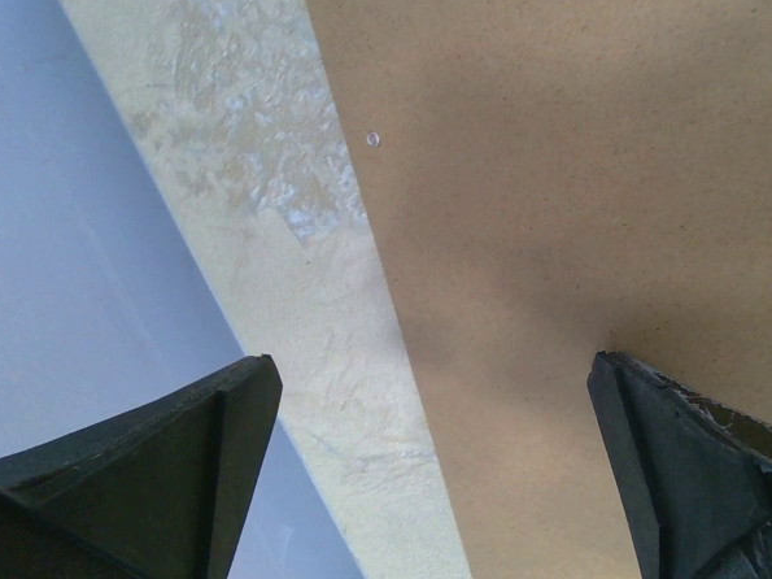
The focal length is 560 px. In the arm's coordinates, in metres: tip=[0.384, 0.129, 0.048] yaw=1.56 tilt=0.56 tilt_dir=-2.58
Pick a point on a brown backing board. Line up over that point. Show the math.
Brown backing board: at (684, 175)
Where the gripper would land: (480, 310)
Gap right in the picture ~ 0.055 m
Gap up in the picture ~ 0.051 m
Picture right, in the arm's axes = (cos(yaw), sin(yaw)) = (cos(1.56), sin(1.56)) = (0.011, 1.000)
Picture up, in the arm's axes = (-sin(yaw), cos(yaw)) = (-1.000, 0.011)
Move = gap right * picture right + gap up * picture up = 0.055 * (0.011, 1.000) + 0.051 * (-1.000, 0.011) = (-0.050, 0.056) m
Target = tip + move = (0.384, 0.129) + (-0.050, 0.056) = (0.334, 0.185) m
Length of the move = sqrt((-0.050)**2 + 0.056**2) = 0.075 m
Lined up before moving (within 0.02 m)? 0.075 >= 0.02, so no
